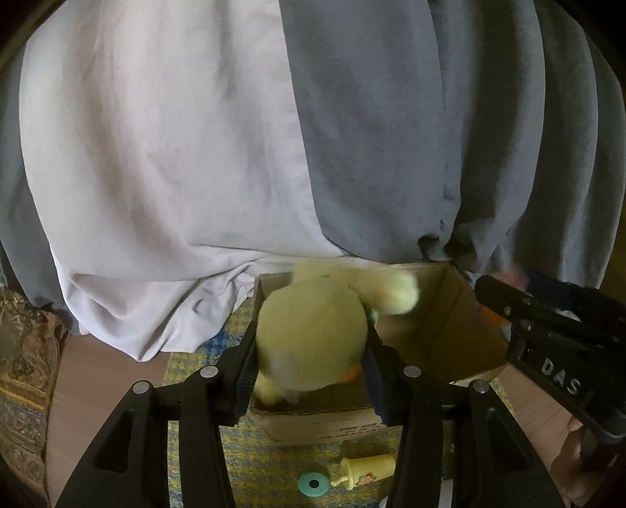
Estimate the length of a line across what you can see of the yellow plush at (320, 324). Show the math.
True size ≈ 4.4 cm
Edges: (279, 289), (360, 358)
Size in the image = √((360 − 279)² + (358 − 289)²) = 106 px
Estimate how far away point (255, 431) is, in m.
0.247
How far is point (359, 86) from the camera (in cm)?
20.7
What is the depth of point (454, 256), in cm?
39.2
